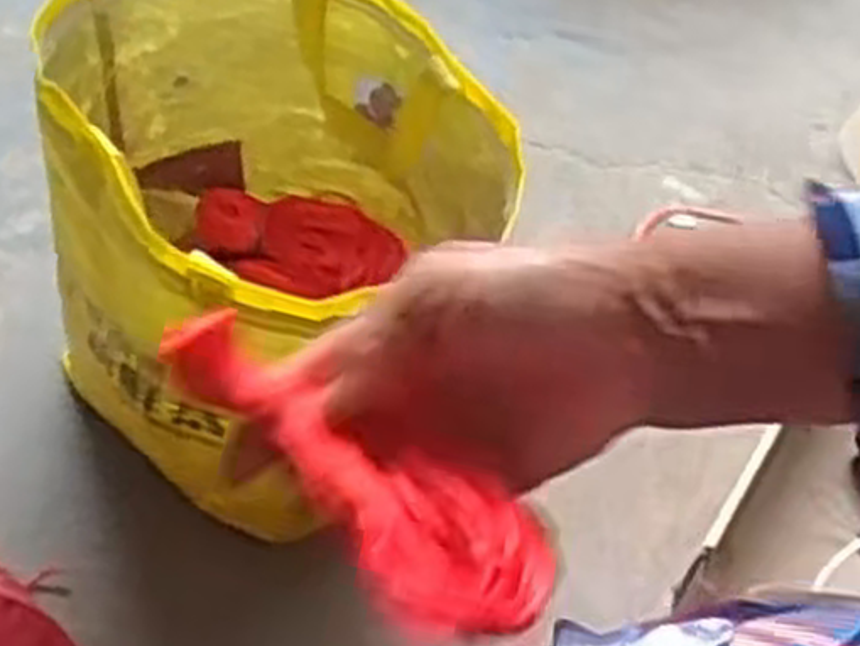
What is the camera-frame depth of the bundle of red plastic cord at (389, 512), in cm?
44.4
